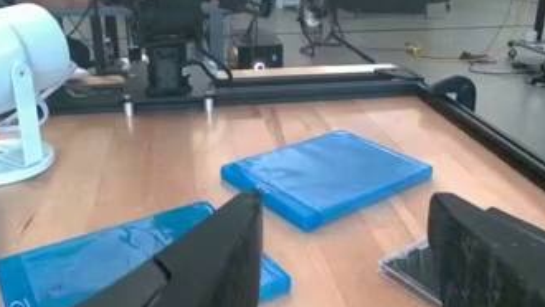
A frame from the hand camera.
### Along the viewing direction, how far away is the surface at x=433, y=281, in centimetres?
39.1 centimetres

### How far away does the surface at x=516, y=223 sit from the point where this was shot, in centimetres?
45.5 centimetres

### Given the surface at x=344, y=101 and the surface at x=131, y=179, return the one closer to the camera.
The surface at x=131, y=179

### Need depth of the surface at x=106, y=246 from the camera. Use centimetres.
40.0 centimetres

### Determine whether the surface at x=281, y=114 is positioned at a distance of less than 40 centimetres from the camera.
No

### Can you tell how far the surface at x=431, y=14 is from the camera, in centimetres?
452.5 centimetres

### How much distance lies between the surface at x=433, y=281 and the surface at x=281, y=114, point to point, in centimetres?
37.6 centimetres

